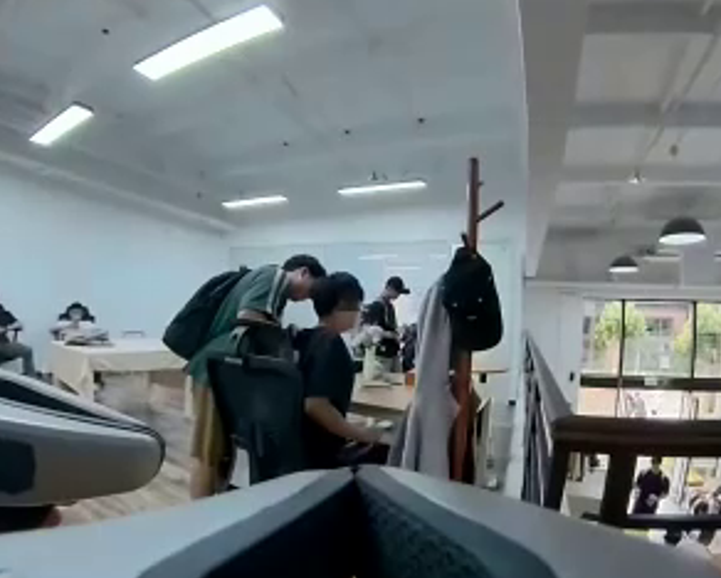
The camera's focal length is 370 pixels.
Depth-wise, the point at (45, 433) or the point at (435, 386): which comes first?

point at (45, 433)

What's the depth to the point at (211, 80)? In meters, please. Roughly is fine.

3.6

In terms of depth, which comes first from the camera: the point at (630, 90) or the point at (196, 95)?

point at (630, 90)

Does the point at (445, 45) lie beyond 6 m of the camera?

no

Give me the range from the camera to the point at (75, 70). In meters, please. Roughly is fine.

3.1

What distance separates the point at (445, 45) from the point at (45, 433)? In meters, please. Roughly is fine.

3.7

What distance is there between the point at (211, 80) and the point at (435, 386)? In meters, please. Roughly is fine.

4.0

